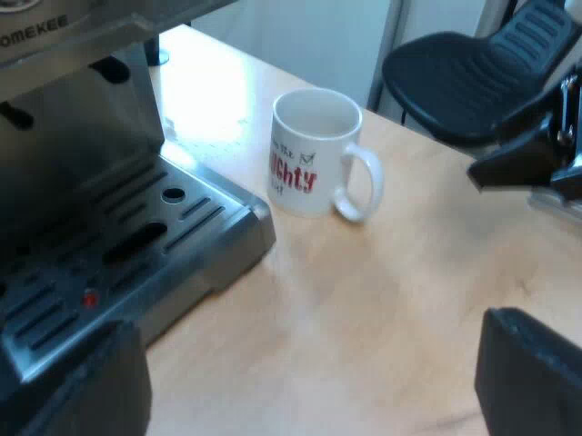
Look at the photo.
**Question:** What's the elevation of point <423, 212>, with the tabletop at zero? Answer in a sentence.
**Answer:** Relative to the tabletop, the height of point <423, 212> is 0.0 in.

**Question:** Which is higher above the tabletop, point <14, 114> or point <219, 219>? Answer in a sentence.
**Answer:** Of point <14, 114> and point <219, 219>, point <14, 114> is higher.

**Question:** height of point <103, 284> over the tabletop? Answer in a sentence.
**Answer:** Measured up from the tabletop, point <103, 284> is at 2.3 in.

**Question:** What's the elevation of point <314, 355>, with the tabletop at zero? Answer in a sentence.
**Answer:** Measured up from the tabletop, point <314, 355> is at 0.0 in.

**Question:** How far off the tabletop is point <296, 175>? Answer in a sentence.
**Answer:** Relative to the tabletop, the height of point <296, 175> is 1.9 in.

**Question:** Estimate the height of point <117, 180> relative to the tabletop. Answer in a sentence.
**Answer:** Point <117, 180> is 2.3 in above the tabletop.

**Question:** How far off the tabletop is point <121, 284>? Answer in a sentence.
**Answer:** Relative to the tabletop, the height of point <121, 284> is 2.3 in.

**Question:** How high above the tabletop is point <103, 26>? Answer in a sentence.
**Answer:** Relative to the tabletop, the height of point <103, 26> is 9.4 in.

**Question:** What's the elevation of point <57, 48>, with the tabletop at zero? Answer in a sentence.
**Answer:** Relative to the tabletop, the height of point <57, 48> is 9.4 in.

